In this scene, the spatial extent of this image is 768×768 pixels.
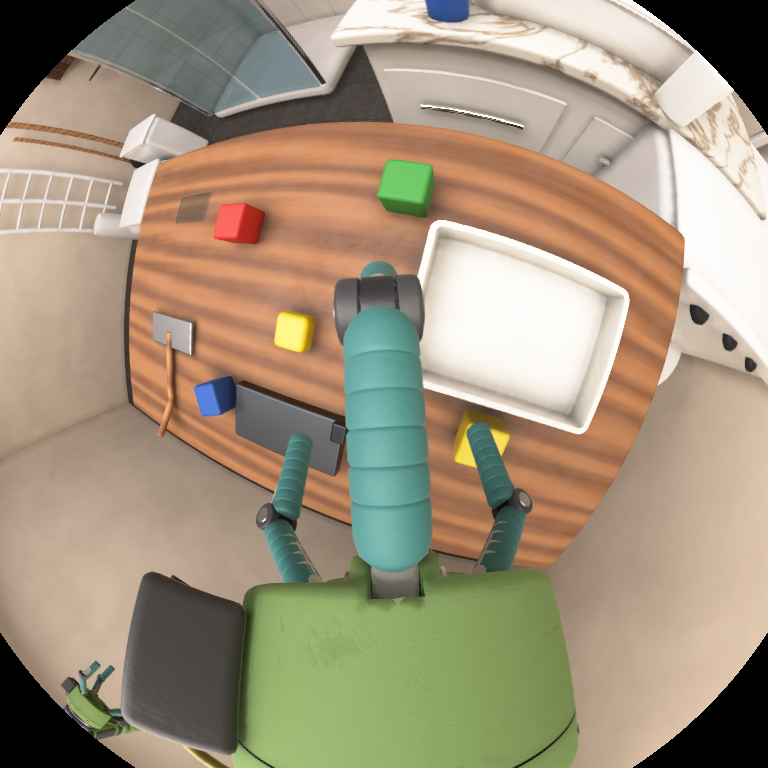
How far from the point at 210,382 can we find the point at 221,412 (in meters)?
0.046

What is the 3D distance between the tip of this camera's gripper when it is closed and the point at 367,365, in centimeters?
9.1

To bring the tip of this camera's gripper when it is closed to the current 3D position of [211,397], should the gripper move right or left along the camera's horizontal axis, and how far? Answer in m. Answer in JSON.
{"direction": "left", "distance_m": 0.250}

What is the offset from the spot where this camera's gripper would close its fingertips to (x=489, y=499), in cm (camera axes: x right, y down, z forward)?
(4.7, 4.7, -2.0)

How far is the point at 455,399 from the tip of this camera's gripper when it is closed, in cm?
20.4

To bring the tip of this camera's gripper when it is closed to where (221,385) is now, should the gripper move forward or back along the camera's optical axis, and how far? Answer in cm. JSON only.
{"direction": "forward", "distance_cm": 22.4}

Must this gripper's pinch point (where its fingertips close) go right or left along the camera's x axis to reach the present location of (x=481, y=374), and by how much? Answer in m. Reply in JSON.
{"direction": "right", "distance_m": 0.110}

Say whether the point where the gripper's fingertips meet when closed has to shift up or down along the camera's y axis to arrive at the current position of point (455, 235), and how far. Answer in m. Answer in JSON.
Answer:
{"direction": "up", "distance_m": 0.159}

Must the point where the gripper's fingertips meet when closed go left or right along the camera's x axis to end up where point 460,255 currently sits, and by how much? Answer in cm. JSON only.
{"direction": "right", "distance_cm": 8.3}

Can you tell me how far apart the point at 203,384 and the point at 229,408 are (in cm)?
5.4

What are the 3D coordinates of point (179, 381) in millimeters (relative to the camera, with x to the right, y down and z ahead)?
(-387, -5, 423)

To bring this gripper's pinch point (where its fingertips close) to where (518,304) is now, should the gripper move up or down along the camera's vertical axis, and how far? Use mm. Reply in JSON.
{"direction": "up", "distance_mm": 94}

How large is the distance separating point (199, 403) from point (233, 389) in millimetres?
60

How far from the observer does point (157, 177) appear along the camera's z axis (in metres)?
0.329

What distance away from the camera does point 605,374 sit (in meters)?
0.228

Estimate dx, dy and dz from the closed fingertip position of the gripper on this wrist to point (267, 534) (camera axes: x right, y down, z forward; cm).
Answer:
(-5.2, 6.0, -3.2)

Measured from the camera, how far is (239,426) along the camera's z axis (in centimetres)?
38.5

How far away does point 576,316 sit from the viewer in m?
0.257

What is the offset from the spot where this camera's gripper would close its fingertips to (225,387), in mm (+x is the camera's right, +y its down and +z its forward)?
(-238, -1, 232)

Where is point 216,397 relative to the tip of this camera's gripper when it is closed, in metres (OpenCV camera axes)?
(-0.242, 0.014, 0.213)
